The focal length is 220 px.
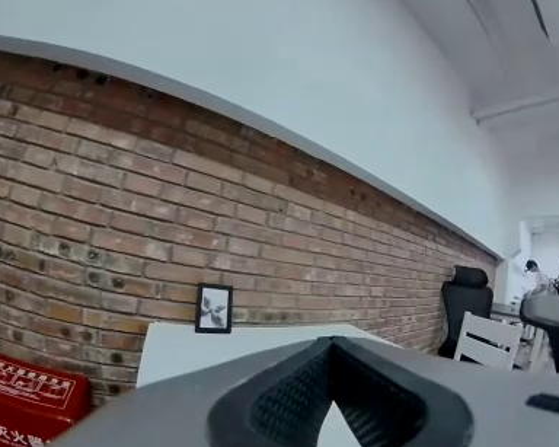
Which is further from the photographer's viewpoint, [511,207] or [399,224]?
[511,207]

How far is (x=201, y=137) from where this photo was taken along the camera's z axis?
71.2cm

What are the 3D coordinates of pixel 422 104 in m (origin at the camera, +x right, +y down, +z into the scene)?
(0.880, -0.779, 1.100)

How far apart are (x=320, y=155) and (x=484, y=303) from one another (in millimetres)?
1731

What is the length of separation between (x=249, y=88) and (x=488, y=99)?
2.839 m

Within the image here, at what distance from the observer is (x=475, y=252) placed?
1.735 meters

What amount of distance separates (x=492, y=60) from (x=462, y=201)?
62.37 inches

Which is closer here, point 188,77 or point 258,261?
point 188,77

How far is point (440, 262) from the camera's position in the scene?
1349 millimetres

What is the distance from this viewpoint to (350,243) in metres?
0.964

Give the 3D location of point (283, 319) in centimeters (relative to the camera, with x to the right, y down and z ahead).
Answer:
(0.6, 36.6, 80.2)

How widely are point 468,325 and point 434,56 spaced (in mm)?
2094

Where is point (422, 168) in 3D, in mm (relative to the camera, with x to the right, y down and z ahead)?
(795, -320, 1045)

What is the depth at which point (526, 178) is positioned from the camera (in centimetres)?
203.4

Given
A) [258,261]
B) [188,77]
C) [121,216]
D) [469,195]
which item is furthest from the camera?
[469,195]

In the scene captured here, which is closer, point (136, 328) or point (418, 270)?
point (136, 328)

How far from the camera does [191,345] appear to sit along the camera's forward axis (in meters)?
0.538

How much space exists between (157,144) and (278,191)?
1.439 feet

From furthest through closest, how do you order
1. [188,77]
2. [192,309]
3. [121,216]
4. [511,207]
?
[511,207] > [192,309] > [121,216] > [188,77]

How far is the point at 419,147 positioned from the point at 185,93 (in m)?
1.165

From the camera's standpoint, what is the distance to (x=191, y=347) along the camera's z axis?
52.8cm

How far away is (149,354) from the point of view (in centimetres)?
43.9

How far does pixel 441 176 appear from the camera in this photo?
3.785ft
